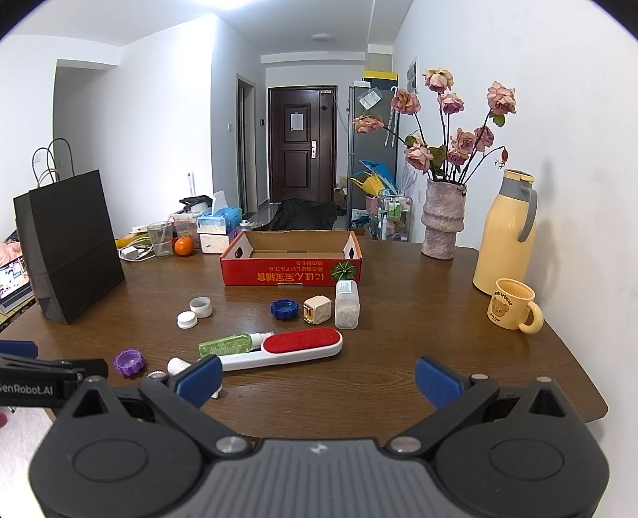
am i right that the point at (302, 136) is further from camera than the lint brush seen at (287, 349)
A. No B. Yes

B. Yes

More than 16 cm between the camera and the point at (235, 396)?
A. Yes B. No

A. Yes

